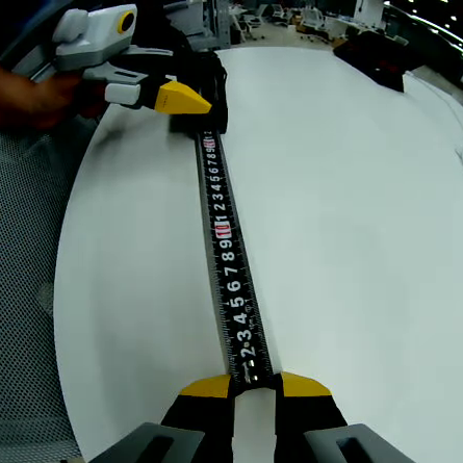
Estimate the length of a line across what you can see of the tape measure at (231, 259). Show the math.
True size ≈ 2.3 cm
Edge pixels: (209, 264), (245, 256)
Size in pixels = √((245 - 209)² + (264 - 256)²) = 37 px
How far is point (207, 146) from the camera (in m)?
0.175
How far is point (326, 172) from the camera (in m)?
0.175
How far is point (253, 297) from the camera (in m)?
0.125
